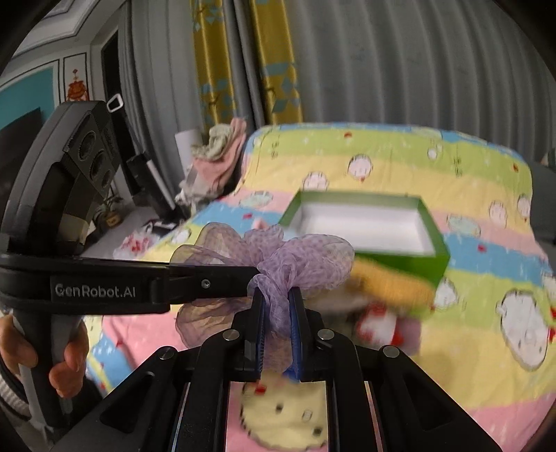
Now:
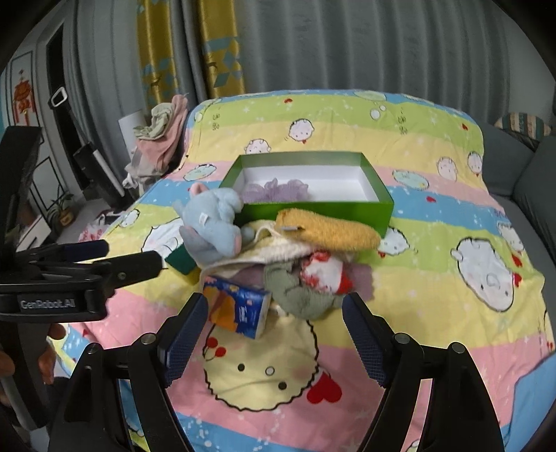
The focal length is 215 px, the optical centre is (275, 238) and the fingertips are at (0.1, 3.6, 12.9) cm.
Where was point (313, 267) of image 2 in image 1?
[369, 321]
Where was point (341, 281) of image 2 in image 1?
[394, 336]
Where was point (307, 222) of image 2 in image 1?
[369, 275]
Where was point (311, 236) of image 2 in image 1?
[372, 291]
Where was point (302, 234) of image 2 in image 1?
[364, 287]
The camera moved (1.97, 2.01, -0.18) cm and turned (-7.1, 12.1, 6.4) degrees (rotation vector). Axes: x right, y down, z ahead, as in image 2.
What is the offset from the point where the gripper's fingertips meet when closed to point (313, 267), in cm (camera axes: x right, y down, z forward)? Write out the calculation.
Match in image 1: (369, 321)
Lens distortion: too large to triangulate
Depth ≈ 20.9 cm
Right of the camera = (x − centre x) × depth ÷ focal length = (313 − 275) × 20.9 ÷ 215 = 3.7 cm
Down from the camera = (y − centre y) × depth ÷ focal length = (267 − 238) × 20.9 ÷ 215 = 2.8 cm
From the fingertips = (right, down, depth) − fingertips = (3.7, 2.8, 20.9) − (0.1, 3.6, 12.9) = (3.6, -0.8, 8.0) cm
Would the fingertips close on that exact spot? no
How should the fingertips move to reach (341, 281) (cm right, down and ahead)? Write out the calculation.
Match in image 1: (394, 336)
Lens distortion: too large to triangulate
Depth ≈ 20.5 cm
Right of the camera ≈ 6.6 cm
Down from the camera ≈ 4.3 cm
From the fingertips = (right, down, depth) − fingertips = (6.6, 4.3, 20.5) − (0.1, 3.6, 12.9) = (6.5, 0.7, 7.6) cm
Would the fingertips close on that exact spot? no
